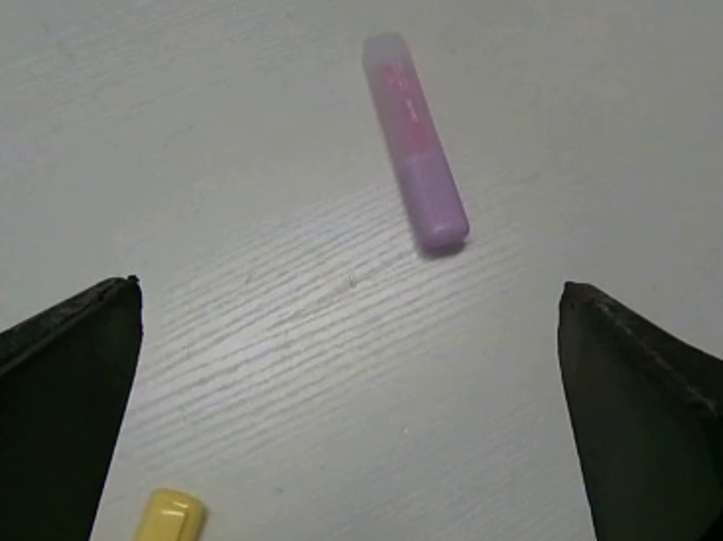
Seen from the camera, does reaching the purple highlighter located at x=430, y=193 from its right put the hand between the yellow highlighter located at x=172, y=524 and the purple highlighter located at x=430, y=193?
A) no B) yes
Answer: A
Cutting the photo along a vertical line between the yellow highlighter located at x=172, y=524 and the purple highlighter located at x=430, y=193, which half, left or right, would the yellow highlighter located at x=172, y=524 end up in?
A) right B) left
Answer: B
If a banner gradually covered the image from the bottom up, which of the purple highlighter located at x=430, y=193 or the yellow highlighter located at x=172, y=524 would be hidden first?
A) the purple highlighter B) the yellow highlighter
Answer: B
